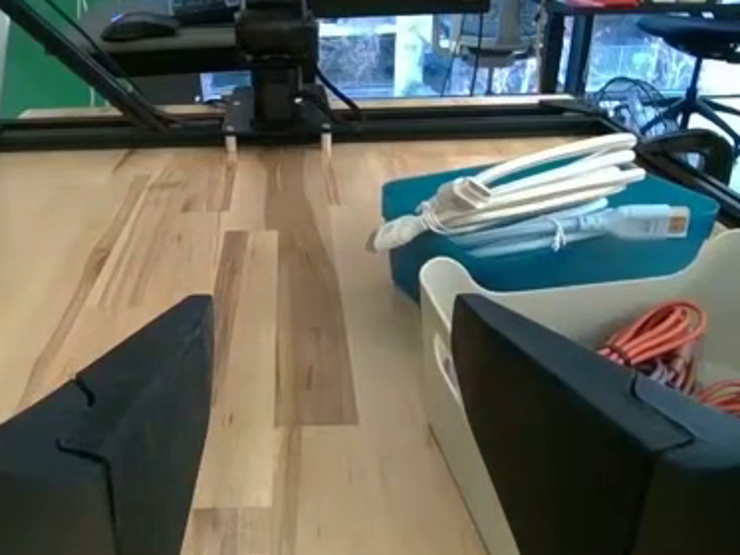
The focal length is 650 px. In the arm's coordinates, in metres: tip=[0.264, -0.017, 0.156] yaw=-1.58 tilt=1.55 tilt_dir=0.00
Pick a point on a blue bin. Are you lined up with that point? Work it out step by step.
Blue bin: pixel (602, 258)
Going straight down, the gripper lands: below the image
Offset right in the image: about 0.159 m
Offset up in the image: about 0.221 m
Image right, in the arm's axes = (cos(yaw), sin(yaw)) = (cos(-1.58), sin(-1.58)) = (-0.009, -1.000)
Image up, in the arm's axes = (-sin(yaw), cos(yaw)) = (1.000, -0.009)
Move = offset right * image right + offset up * image up = 0.159 * (-0.009, -1.000) + 0.221 * (1.000, -0.009) = (0.220, -0.161) m
Goal = tip + move = (0.264, -0.017) + (0.220, -0.161) = (0.484, -0.178) m
Length of the move = sqrt(0.220^2 + (-0.161)^2) = 0.273 m
Lined up (within 0.02 m)? 0.273 >= 0.02, so no
